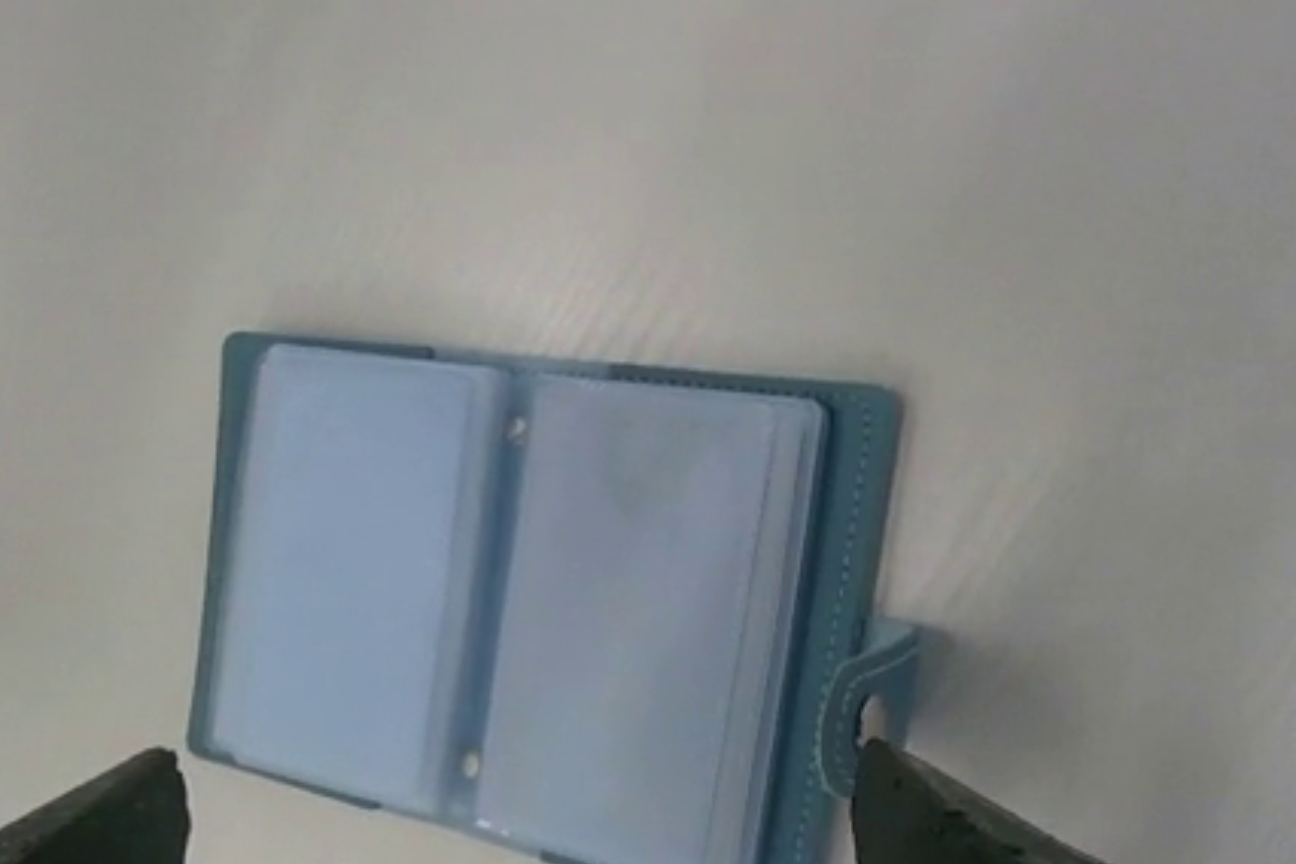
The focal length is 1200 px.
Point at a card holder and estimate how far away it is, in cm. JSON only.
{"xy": [536, 603], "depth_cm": 24.3}
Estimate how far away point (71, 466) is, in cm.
32.7
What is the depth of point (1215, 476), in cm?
18.9
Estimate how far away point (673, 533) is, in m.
0.228
